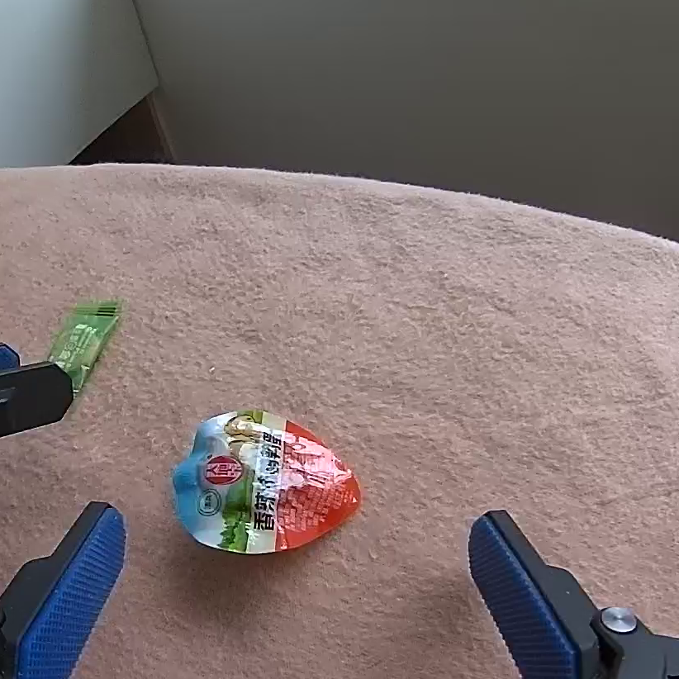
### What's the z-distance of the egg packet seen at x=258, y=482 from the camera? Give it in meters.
Approximately 0.124 meters

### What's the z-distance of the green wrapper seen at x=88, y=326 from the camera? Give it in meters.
Approximately 0.184 meters

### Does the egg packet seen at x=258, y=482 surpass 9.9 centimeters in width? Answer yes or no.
No

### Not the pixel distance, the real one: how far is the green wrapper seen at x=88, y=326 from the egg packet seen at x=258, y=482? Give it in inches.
Approximately 4.0 inches

